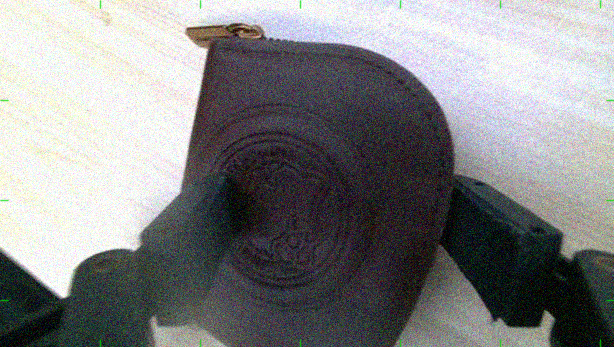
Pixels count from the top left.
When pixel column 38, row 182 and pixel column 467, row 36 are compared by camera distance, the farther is pixel column 38, row 182.
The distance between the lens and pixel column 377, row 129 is 8.4 centimetres.
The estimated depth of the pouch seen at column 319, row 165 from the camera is 9.0 centimetres.
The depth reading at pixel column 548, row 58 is 9.1 centimetres.
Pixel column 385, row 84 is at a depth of 8.2 centimetres.
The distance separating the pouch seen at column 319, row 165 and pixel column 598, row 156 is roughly 8.2 centimetres.
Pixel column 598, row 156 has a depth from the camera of 9.1 centimetres.
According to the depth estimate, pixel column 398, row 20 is 10.2 centimetres from the camera.
